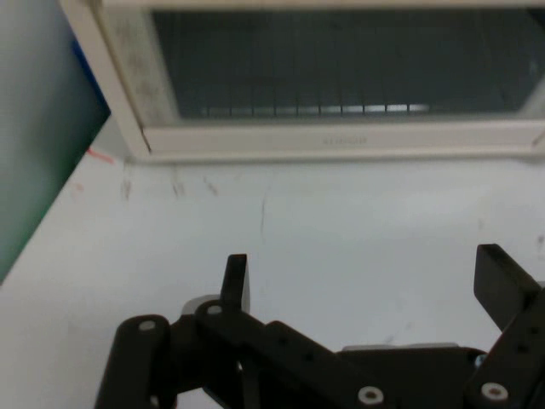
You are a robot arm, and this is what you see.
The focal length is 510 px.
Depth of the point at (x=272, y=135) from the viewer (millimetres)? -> 546 mm from the camera.
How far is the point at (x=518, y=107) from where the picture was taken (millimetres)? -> I'd say 535 mm.
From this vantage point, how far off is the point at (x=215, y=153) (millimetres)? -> I'd estimate 558 mm.
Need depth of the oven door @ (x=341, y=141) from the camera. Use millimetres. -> I'd say 554 mm.
